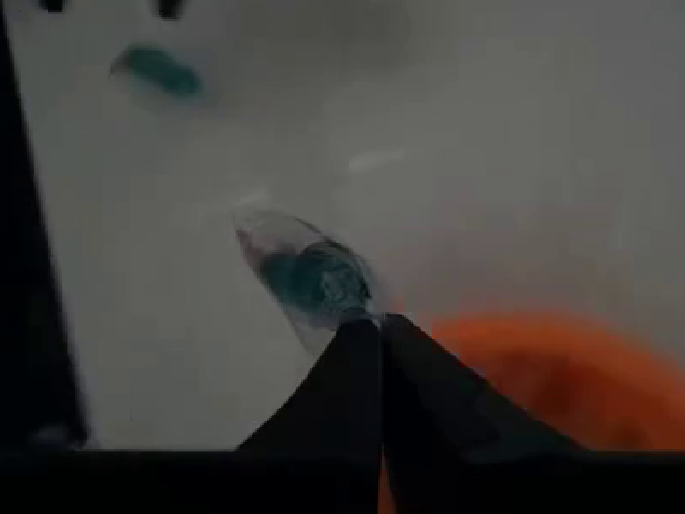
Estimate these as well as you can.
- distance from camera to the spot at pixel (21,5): 33.6 centimetres.
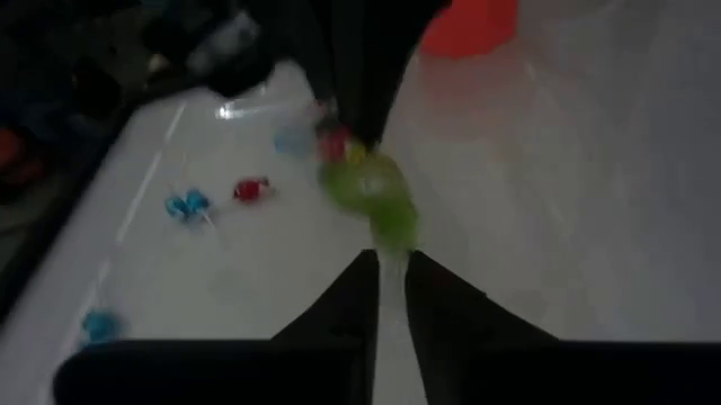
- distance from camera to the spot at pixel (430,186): 29.8 centimetres.
